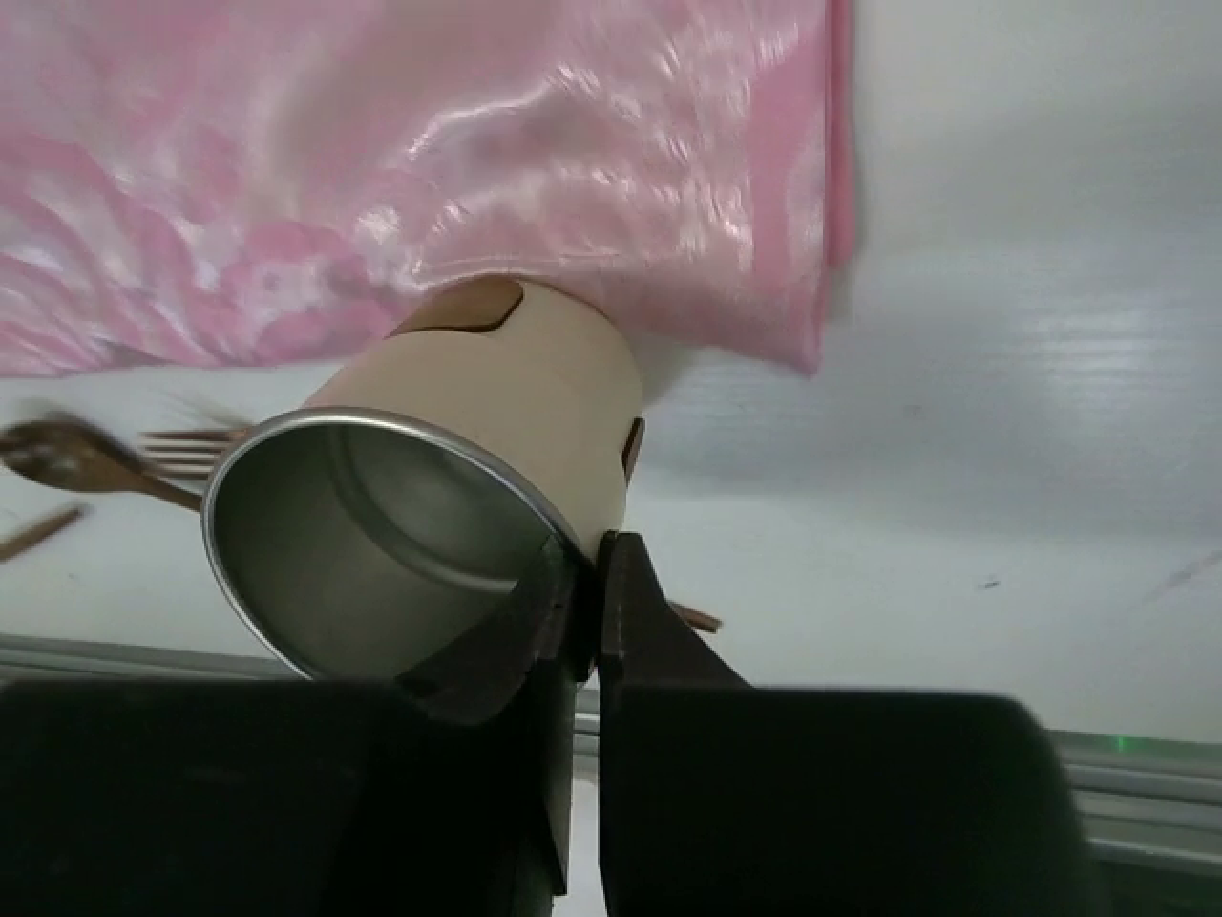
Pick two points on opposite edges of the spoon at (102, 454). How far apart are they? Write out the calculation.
Real size: about 2.4 cm
Endpoints: (97, 491), (106, 434)
Apparent size = sqrt((106 - 97)^2 + (491 - 434)^2) = 58 px
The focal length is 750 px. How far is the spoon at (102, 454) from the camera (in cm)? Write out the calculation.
Depth = focal length * real size / apparent size = 750 * 2.4 / 58 = 31.0 cm
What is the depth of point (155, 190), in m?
0.21
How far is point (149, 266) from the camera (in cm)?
22.8
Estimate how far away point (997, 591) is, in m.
0.22
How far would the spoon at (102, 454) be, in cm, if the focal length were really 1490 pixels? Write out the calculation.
Depth = focal length * real size / apparent size = 1490 * 2.4 / 58 = 61.7 cm
